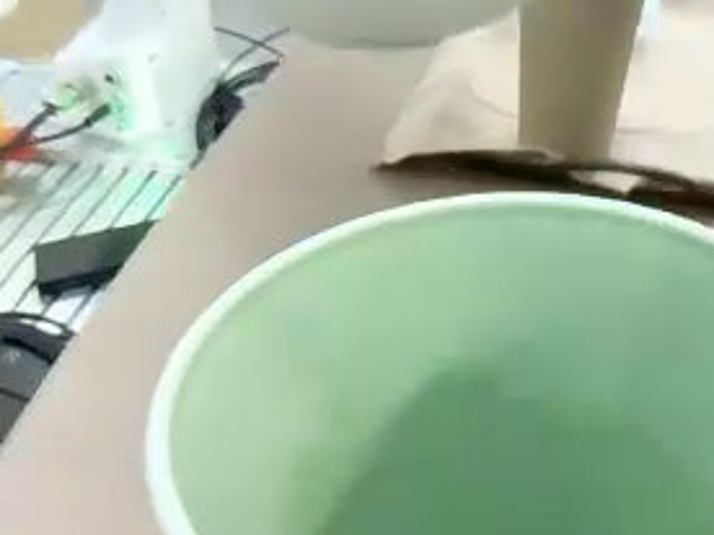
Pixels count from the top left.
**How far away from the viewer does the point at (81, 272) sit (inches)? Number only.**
31.1

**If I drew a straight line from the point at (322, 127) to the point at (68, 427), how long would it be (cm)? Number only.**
32.5

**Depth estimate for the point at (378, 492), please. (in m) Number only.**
0.147

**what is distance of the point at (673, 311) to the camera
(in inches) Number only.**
4.8

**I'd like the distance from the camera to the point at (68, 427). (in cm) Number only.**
46.3

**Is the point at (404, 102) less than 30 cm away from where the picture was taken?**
No.

